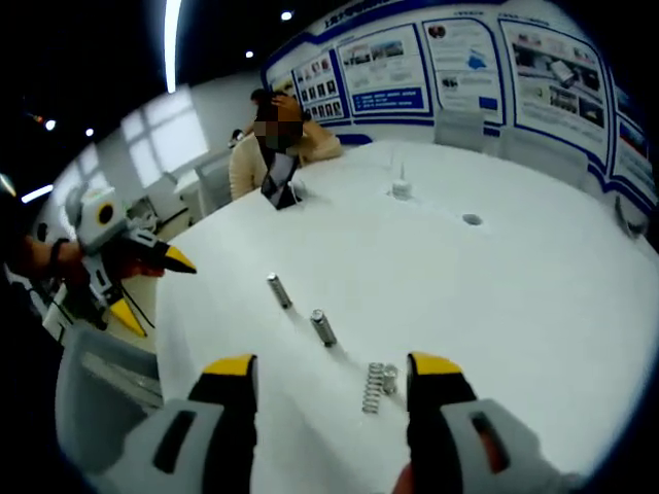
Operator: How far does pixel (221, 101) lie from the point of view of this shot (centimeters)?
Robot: Looks like 313.8 centimeters.
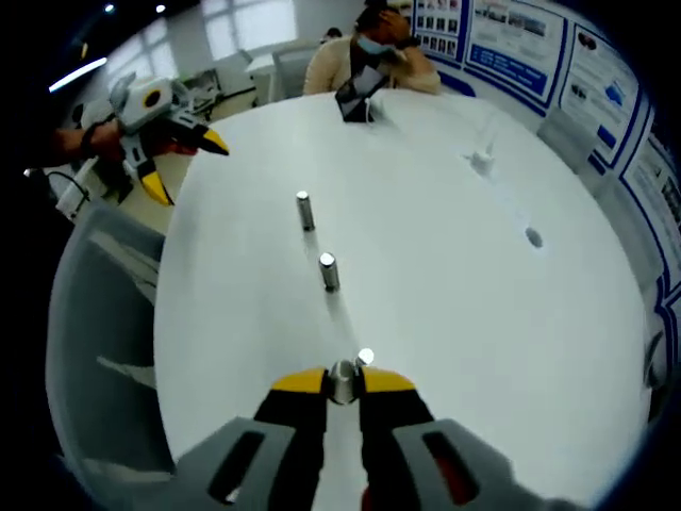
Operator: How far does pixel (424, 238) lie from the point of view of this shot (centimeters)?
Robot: Looks like 27.3 centimeters.
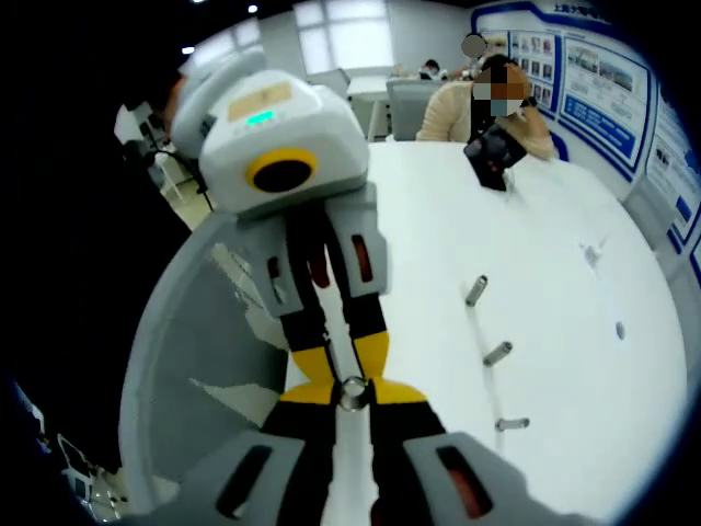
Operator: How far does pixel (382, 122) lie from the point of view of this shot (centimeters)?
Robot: Looks like 175.6 centimeters.
